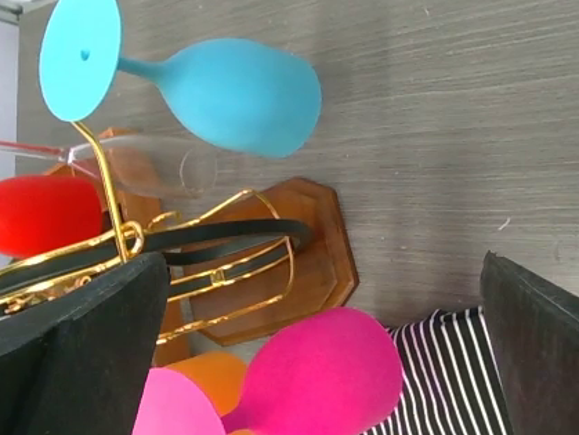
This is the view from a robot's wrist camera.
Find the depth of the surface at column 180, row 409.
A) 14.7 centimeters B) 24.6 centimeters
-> B) 24.6 centimeters
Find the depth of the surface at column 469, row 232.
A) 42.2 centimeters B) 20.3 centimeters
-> A) 42.2 centimeters
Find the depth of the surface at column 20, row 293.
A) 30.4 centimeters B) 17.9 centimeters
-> A) 30.4 centimeters
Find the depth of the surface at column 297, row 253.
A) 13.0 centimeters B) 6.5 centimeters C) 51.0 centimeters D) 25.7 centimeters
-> C) 51.0 centimeters
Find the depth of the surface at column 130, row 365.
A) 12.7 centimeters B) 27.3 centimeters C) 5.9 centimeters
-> A) 12.7 centimeters
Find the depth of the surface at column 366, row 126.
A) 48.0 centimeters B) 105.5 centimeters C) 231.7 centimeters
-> A) 48.0 centimeters
